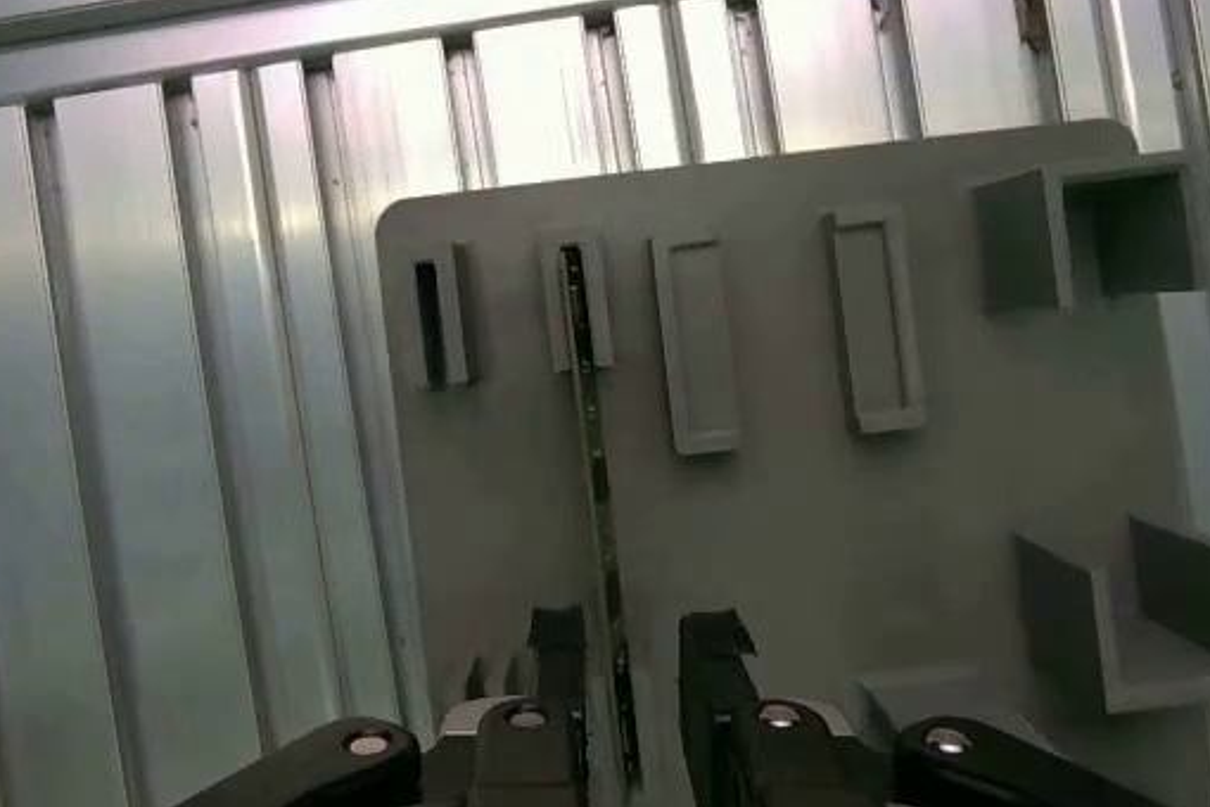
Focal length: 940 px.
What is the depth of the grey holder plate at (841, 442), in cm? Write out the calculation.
Actual size ≈ 20.6 cm
Opposite edges: (417, 553), (1178, 466)
Size in the image = √((1178 - 417)² + (553 - 466)²) = 766 px
Depth = focal length · actual size / size in the image = 940 · 20.6 / 766 = 25.3 cm
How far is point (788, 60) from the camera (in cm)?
26.0
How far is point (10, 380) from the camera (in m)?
0.263
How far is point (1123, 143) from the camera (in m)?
0.253
